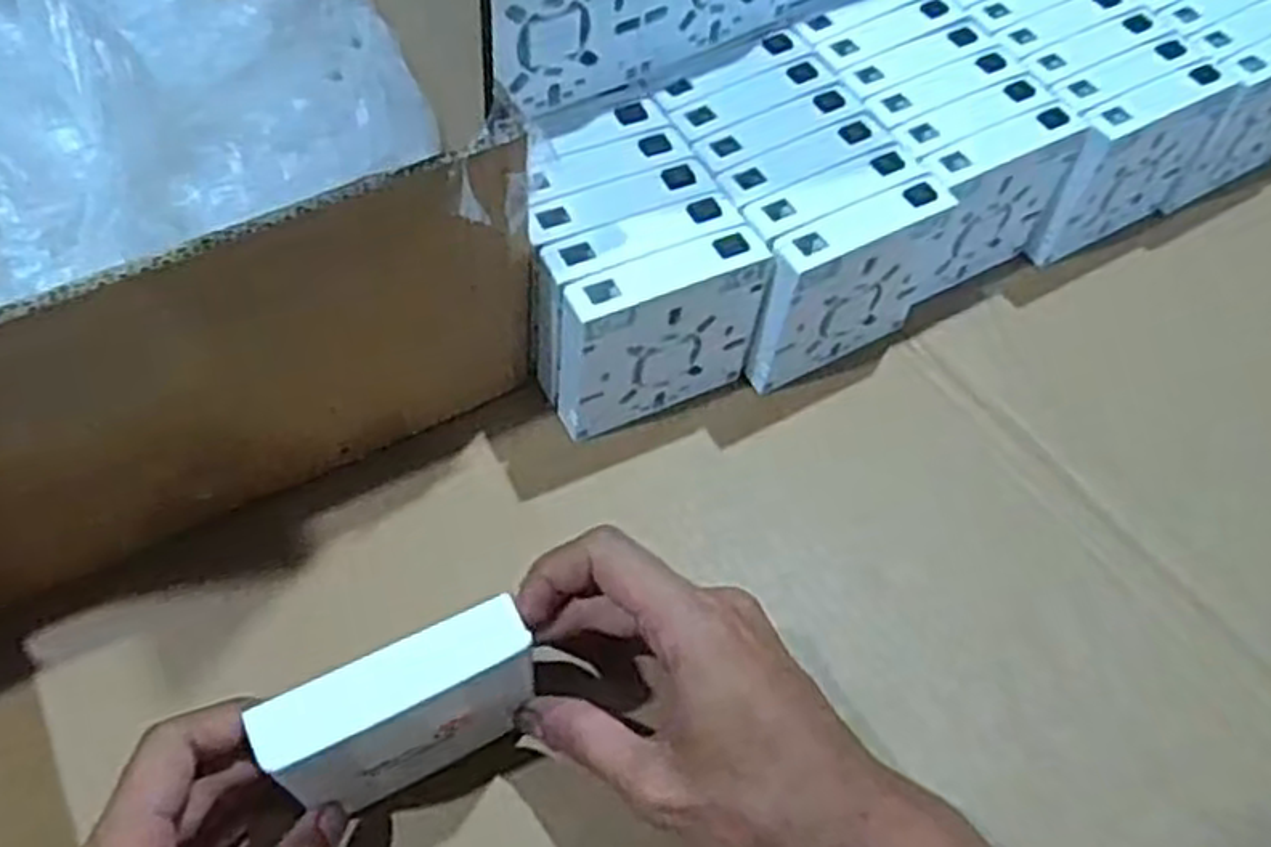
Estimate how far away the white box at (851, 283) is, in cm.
45.7
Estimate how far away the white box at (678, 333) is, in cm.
43.9
